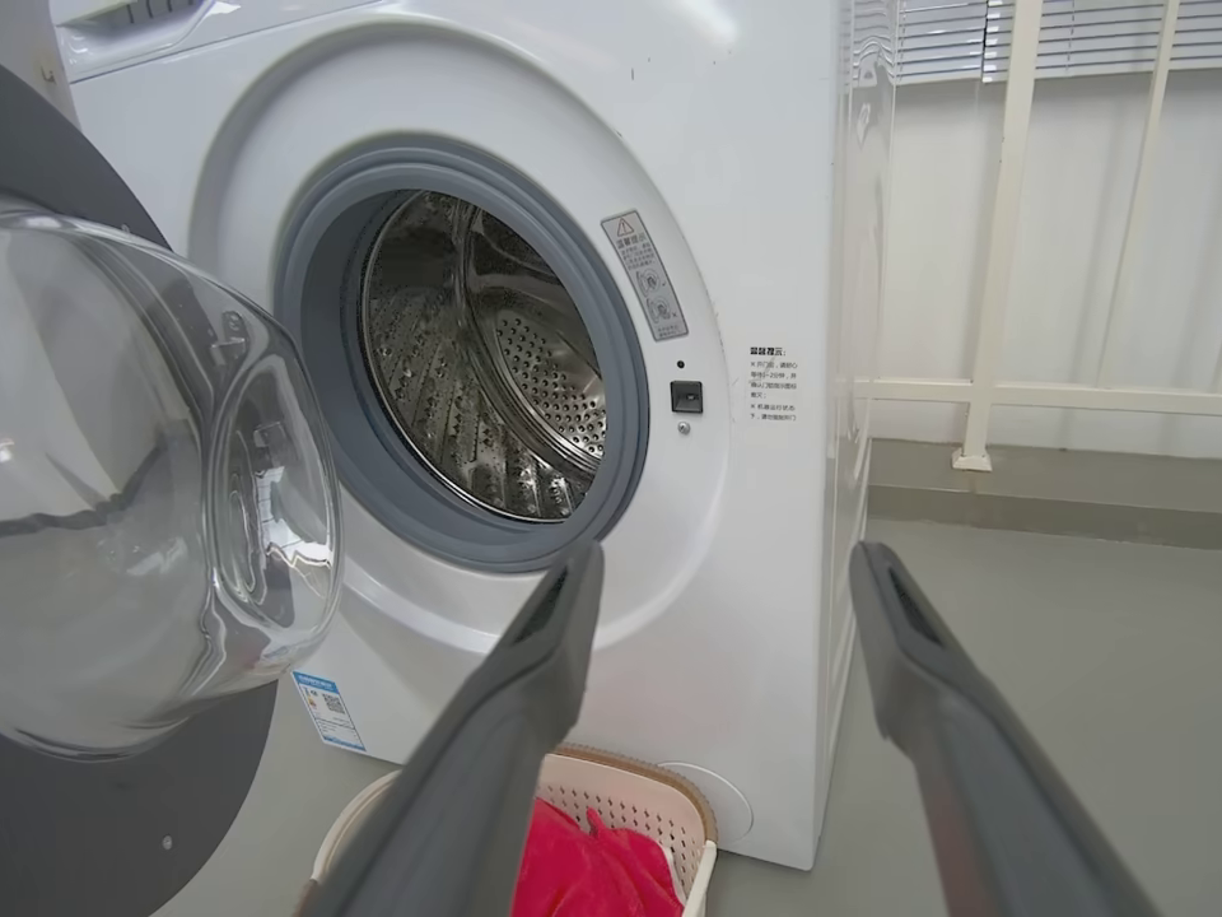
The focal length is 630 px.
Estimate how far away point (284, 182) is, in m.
0.455
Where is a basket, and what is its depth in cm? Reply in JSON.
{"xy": [642, 797], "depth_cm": 55.8}
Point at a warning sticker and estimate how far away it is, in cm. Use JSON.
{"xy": [625, 231], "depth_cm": 39.1}
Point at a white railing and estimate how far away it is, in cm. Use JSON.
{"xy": [982, 392], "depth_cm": 124.1}
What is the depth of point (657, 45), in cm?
32.6
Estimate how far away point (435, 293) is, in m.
0.810
